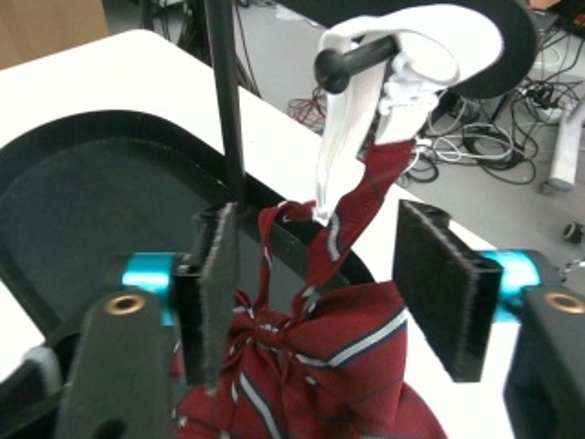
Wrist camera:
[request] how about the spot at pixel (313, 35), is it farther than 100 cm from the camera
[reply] Yes
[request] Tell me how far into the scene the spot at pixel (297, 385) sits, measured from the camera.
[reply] 20.2 cm
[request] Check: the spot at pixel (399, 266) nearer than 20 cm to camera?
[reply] Yes
